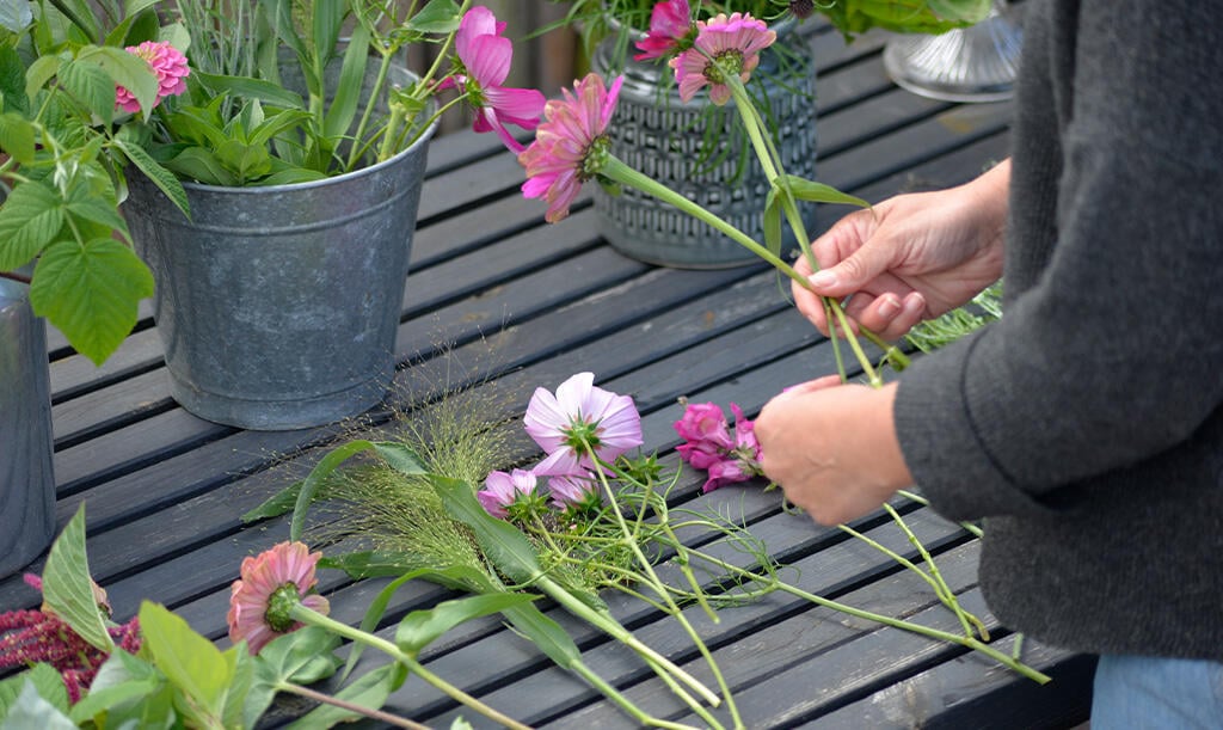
the galvanized metal bucket seen at (283, 292) est. width (m): 0.24
closer to camera (the green leaf seen at (74, 583) vs the galvanized metal bucket seen at (283, 292)): green leaf
lens-to-green stem seen at (401, 660) distance (m): 1.51
the patterned metal vase camera range (m): 2.08
